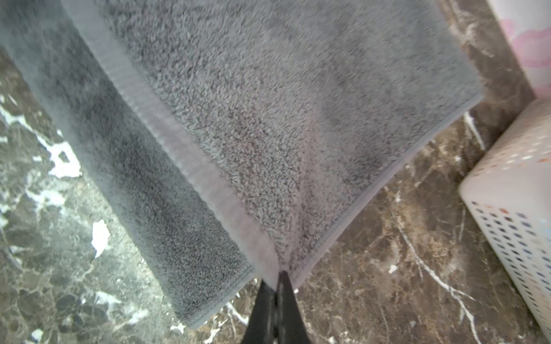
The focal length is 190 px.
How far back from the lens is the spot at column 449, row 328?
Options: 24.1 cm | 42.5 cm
24.1 cm

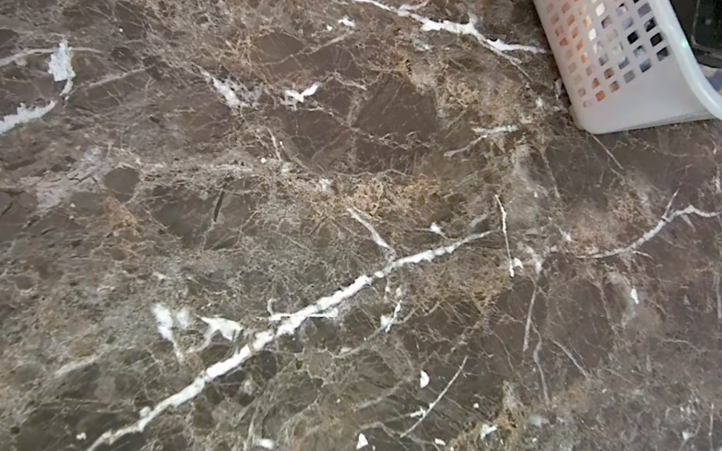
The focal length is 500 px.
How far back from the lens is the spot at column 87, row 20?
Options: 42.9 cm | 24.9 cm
24.9 cm

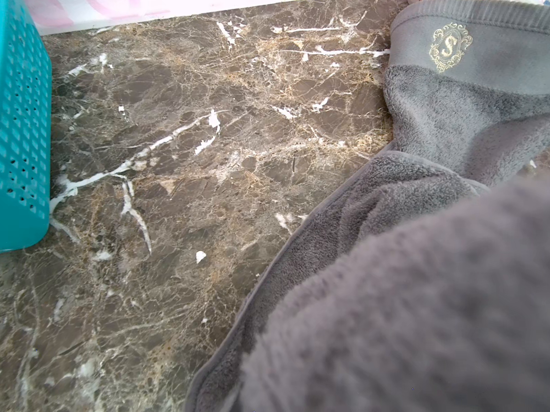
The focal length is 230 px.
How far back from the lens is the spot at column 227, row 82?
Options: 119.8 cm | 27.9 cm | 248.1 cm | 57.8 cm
27.9 cm

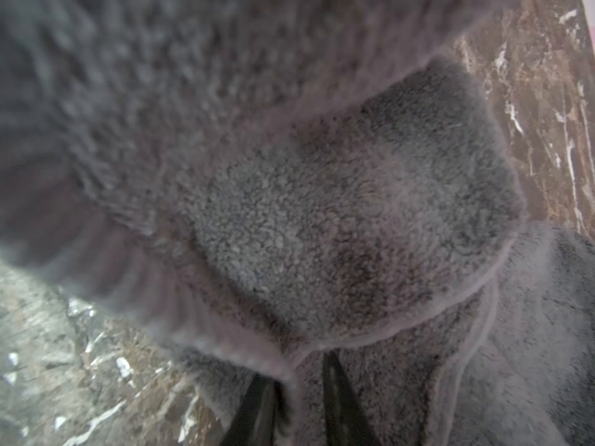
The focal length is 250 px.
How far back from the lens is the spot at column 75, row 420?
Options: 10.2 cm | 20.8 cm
10.2 cm

